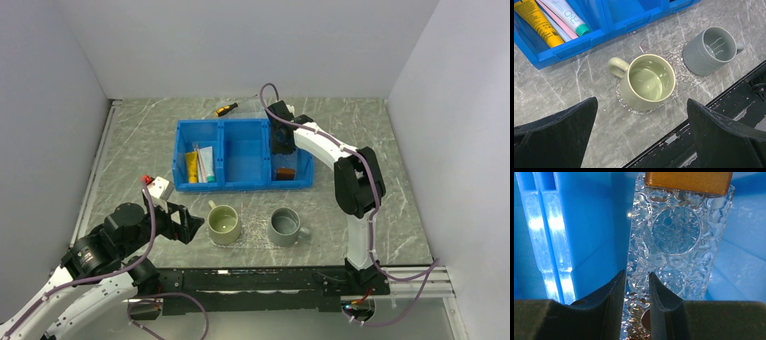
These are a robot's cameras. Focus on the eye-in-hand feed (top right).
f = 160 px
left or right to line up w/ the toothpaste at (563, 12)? left
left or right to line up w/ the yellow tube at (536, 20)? left
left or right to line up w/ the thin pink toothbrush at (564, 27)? left
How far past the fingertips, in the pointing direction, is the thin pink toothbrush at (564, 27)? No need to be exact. about 23 cm
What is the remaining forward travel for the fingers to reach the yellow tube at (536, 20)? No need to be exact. about 22 cm
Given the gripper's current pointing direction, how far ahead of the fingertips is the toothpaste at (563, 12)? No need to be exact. about 25 cm
